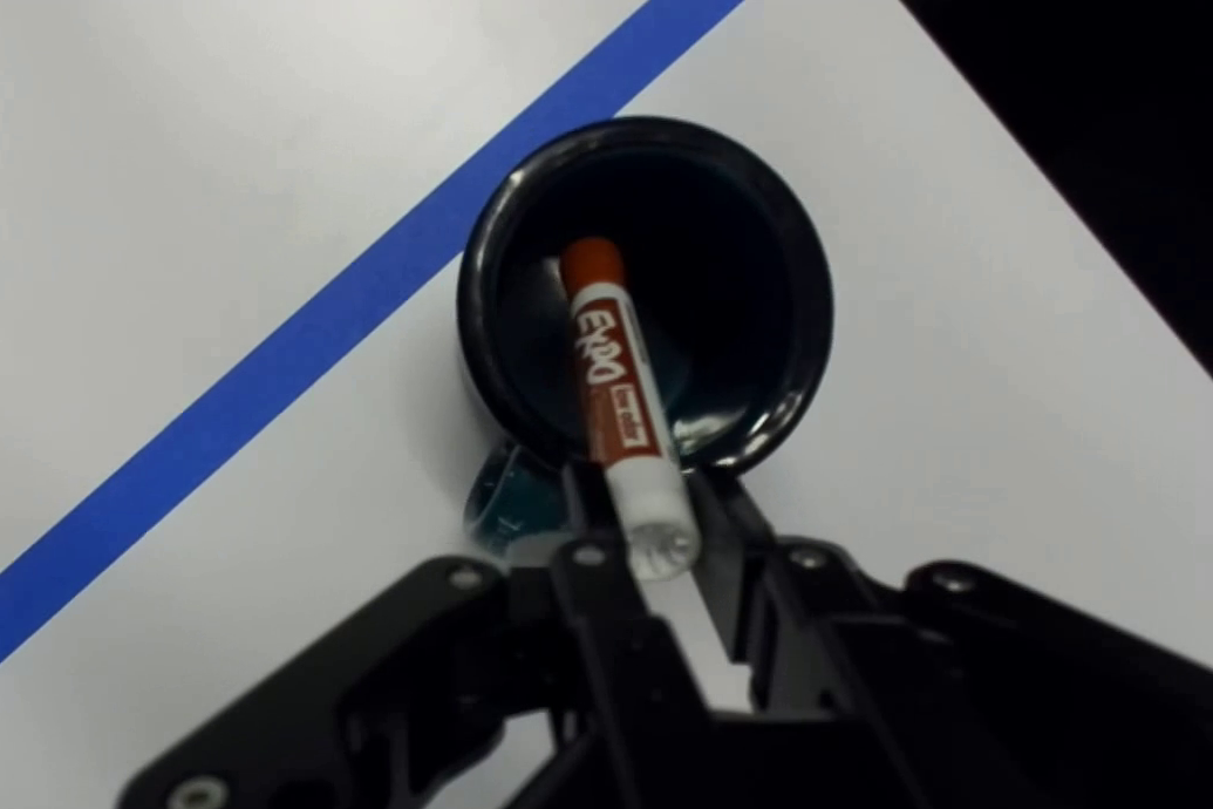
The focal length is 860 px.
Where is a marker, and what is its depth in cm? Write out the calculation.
Pixel: (631, 443)
Opposite edges: (586, 419), (658, 398)
Span in the image = sqrt((658 - 586)^2 + (419 - 398)^2) = 75 px
Real span: about 1.7 cm
Depth = focal length * real span / span in the image = 860 * 1.7 / 75 = 19.5 cm
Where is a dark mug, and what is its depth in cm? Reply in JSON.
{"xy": [641, 179], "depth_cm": 24.8}
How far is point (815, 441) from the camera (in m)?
0.333
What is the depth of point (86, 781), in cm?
31.4
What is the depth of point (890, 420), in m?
0.335
